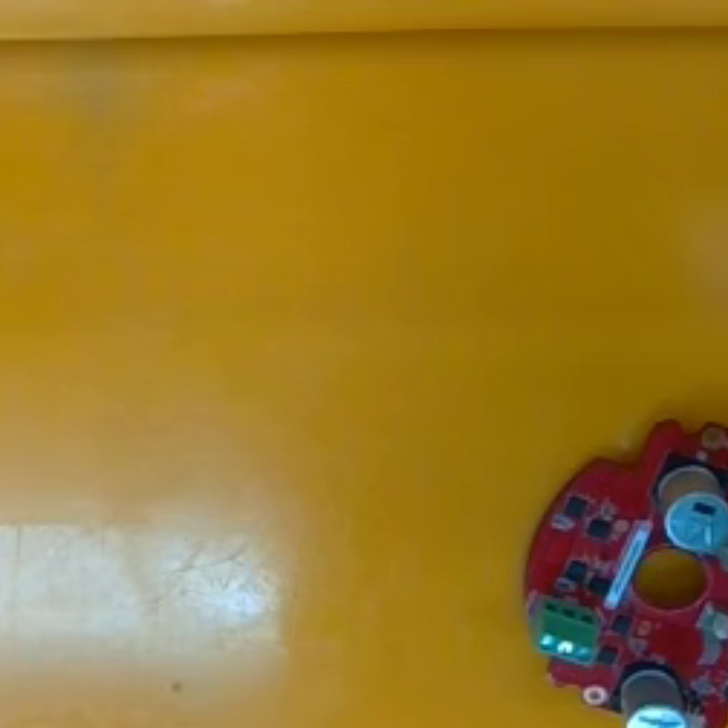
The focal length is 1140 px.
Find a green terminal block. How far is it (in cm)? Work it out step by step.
Pixel: (553, 625)
Opposite edges: (534, 623), (596, 639)
Span in pixels = sqrt((596 - 534)^2 + (639 - 623)^2) = 64 px
Physical span: about 1.7 cm
Distance from the camera = focal length * physical span / span in pixels = 1140 * 1.7 / 64 = 30.3 cm
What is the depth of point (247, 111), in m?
0.259
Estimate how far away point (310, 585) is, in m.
0.308
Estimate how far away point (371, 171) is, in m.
0.265
